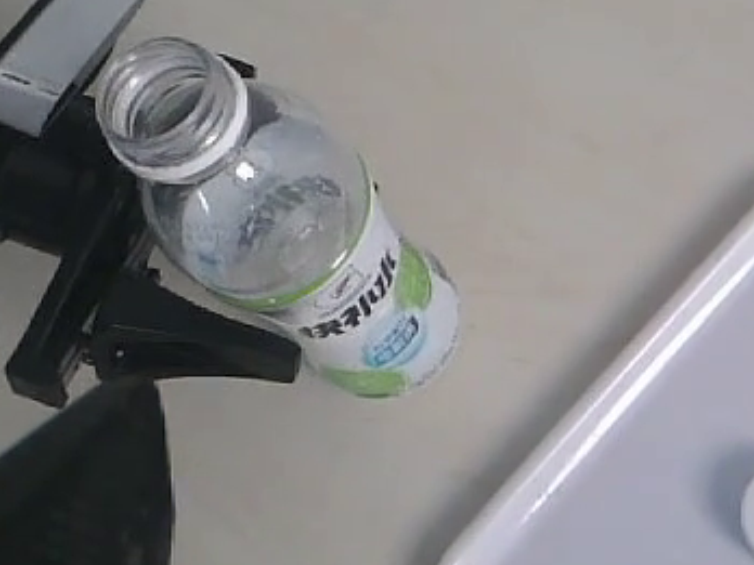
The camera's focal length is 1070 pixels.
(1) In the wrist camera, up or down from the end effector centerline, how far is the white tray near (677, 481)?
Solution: Should be 20.2 cm down.
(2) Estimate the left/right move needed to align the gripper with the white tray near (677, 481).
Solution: Roughly 7.5 cm to the right.
